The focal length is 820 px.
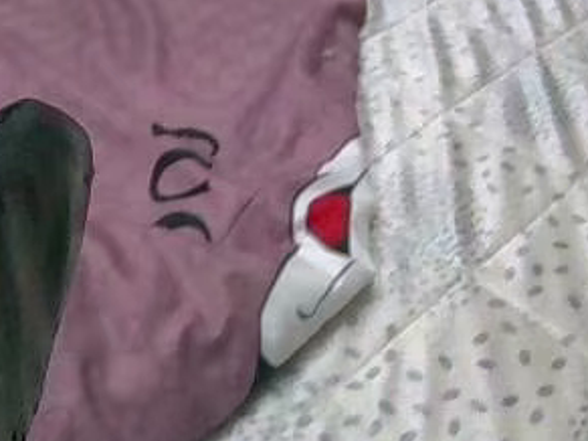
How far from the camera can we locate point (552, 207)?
476 millimetres

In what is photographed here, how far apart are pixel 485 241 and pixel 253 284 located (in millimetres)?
143

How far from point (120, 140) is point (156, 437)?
0.665 feet

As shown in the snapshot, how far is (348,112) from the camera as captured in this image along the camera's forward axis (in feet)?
1.677

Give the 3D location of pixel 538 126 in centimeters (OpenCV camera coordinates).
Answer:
(15.7, -6.1, 52.7)

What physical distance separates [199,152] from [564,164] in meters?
0.221

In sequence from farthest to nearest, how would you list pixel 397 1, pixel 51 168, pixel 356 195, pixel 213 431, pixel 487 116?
pixel 397 1, pixel 487 116, pixel 356 195, pixel 213 431, pixel 51 168

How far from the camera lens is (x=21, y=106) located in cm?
9.4

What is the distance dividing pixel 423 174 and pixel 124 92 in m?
0.201

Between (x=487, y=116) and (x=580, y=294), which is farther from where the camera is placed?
(x=487, y=116)

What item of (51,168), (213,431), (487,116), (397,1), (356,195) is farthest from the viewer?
(397,1)

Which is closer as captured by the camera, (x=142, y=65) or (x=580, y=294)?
(x=580, y=294)

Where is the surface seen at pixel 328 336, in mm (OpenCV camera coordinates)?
(17, 57, 425)

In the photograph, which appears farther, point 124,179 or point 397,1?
point 397,1

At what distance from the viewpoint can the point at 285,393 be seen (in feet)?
1.325

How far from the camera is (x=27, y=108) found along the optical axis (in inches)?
3.69

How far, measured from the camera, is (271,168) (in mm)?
469

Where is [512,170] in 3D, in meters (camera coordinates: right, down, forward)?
(0.132, -0.031, 0.500)

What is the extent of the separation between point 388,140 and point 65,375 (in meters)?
0.263

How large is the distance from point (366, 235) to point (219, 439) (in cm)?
12.9

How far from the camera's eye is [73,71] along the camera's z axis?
21.91 inches

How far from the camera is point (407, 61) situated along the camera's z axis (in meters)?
0.582

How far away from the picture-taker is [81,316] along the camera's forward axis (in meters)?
0.357
